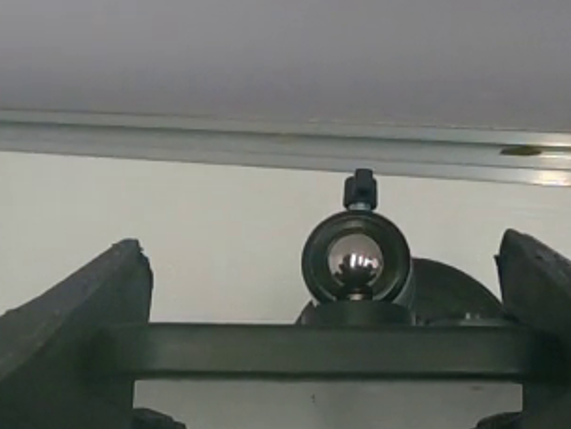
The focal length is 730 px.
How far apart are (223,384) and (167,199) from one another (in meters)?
0.366

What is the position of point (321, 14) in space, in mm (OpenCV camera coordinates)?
(19, -108, 386)

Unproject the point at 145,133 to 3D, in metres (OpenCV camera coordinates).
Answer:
(-0.100, -0.058, 0.530)

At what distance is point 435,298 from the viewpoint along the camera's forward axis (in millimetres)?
337

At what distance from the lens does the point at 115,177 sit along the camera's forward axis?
487mm

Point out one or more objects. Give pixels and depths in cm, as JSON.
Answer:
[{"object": "aluminium frame rail", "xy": [294, 139], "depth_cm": 49.2}, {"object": "phone stand", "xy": [332, 351], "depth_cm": 10.6}]

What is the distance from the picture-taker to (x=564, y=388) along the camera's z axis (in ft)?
0.361

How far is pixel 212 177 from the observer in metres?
0.463

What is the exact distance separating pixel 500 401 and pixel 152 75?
1.326ft

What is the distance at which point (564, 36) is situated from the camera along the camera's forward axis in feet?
1.179

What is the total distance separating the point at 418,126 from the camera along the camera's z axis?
1.525ft

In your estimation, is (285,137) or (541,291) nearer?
(541,291)

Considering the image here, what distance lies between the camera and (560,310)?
0.110m

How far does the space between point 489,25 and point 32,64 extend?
0.313 metres

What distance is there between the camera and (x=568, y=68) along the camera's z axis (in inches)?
15.09

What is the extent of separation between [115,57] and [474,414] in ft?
1.303

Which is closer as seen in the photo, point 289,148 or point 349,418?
point 349,418

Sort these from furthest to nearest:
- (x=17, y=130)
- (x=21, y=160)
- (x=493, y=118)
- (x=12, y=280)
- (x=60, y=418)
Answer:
(x=17, y=130), (x=21, y=160), (x=12, y=280), (x=493, y=118), (x=60, y=418)
